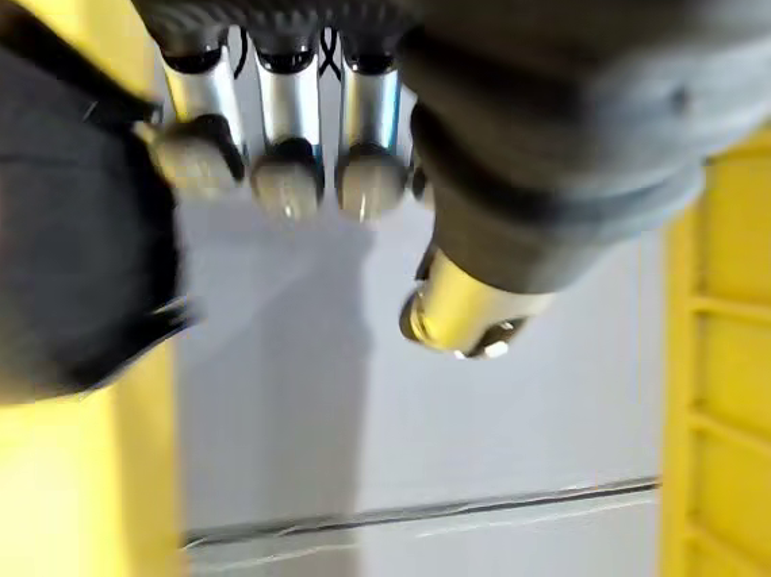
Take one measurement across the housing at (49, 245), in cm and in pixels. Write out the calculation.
Real size ≈ 19.5 cm
Endpoints: (49, 27), (49, 397)
Size in the image = 397 - 27 = 370 px
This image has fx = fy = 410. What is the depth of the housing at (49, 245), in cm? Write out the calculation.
Depth = focal length * real size / size in the image = 410 * 19.5 / 370 = 21.6 cm
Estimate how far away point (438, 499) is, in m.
0.848
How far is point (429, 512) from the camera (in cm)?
84.0
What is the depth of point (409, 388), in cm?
82.3
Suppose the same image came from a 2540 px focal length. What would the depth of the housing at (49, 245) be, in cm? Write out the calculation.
Depth = focal length * real size / size in the image = 2540 * 19.5 / 370 = 133.9 cm
